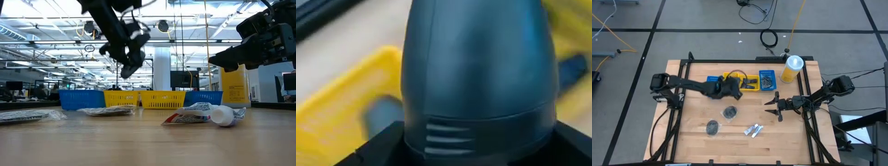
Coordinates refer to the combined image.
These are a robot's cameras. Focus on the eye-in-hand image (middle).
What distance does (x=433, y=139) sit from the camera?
0.077 metres

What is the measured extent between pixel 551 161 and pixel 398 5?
0.262m

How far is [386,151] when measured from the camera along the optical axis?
7.7 cm

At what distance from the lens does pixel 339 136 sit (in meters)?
0.242

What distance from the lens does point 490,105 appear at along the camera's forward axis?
0.239 feet

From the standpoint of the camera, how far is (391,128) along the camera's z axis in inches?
3.76

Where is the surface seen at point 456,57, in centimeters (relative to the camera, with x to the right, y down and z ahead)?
(0.3, -0.6, 7.2)

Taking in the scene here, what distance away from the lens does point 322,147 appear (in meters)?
0.239

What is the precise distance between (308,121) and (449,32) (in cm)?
18.4

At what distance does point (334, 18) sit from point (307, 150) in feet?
0.505

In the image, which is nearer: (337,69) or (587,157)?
(587,157)

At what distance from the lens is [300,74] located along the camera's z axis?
29.0 cm

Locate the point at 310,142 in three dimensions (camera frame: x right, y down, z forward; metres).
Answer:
(-0.105, 0.047, 0.231)

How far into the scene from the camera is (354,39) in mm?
301

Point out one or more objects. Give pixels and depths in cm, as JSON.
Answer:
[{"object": "dark bottle", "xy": [480, 82], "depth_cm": 7.2}]

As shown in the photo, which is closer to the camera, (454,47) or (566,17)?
(454,47)

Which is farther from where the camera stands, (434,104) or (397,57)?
(397,57)
